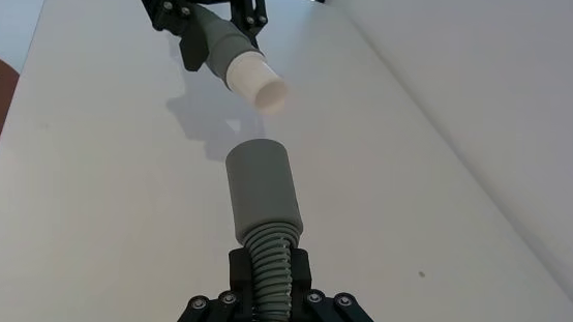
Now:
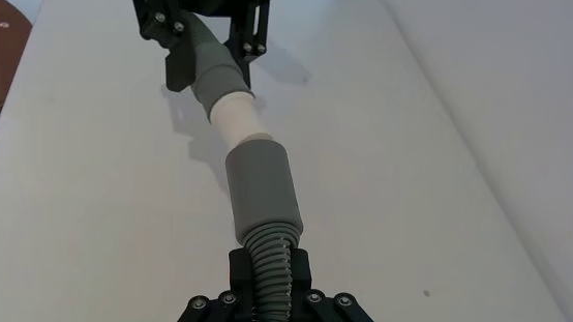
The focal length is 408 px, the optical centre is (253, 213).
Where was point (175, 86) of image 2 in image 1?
moved
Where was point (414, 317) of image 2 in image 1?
[416, 302]
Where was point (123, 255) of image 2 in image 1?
[128, 263]
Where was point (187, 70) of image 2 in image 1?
moved
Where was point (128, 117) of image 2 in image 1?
[122, 139]
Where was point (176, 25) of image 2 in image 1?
moved
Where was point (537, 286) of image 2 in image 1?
[533, 263]
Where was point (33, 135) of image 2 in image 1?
[33, 162]
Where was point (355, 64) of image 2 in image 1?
[332, 77]
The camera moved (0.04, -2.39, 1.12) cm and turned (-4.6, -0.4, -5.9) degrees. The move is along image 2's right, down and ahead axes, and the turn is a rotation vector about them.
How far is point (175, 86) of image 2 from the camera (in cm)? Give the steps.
Match in image 1: it moved, so can't triangulate
Depth by eye ≈ 21.5 cm
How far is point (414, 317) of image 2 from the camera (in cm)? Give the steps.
Match in image 1: (416, 302)
Lens distortion: small
Without the rotation = (416, 302) rotated by (4.6, 0.4, 5.9) degrees = (408, 285)
Shift in y = 285 − 317 = -32 px
Pixels from centre = 285 − 213 = 72 px
Depth = (focal length × move down − pixels from centre × move ahead) ÷ shift = (408 × (-2.39) − 72 × 1.12) ÷ (-32) = (-975.12 − 80.64) ÷ (-32) = -1055.76 ÷ (-32) = 33.0 cm
